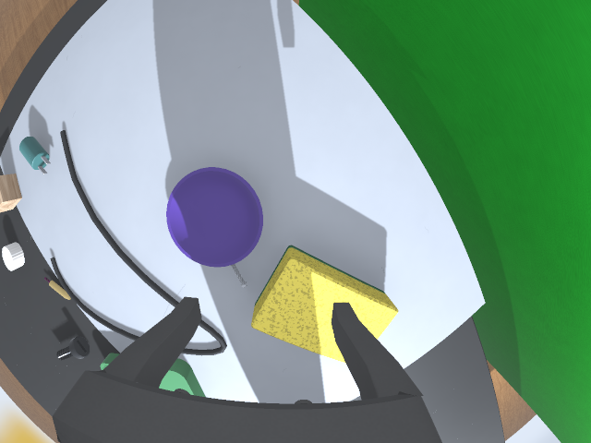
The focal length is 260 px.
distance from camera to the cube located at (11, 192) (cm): 17.9
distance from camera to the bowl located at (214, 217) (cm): 21.4
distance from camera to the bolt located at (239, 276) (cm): 22.6
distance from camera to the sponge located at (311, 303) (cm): 19.8
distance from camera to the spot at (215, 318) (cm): 24.0
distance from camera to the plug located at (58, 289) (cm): 21.8
